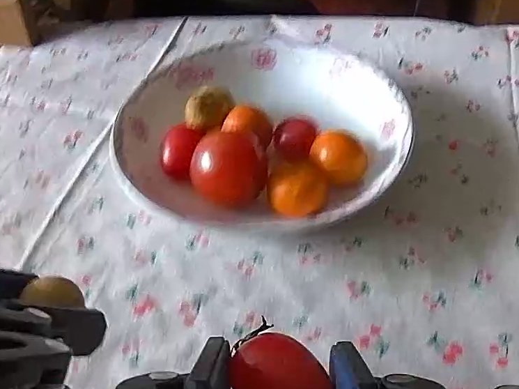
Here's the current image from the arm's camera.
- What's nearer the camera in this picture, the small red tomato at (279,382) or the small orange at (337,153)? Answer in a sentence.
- The small red tomato is in front.
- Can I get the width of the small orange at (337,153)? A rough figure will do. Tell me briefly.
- Approximately 3 centimeters.
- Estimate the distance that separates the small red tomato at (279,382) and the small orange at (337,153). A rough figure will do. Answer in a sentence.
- They're about 18 centimeters apart.
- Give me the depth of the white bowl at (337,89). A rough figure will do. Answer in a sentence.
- I'd estimate 35 centimeters.
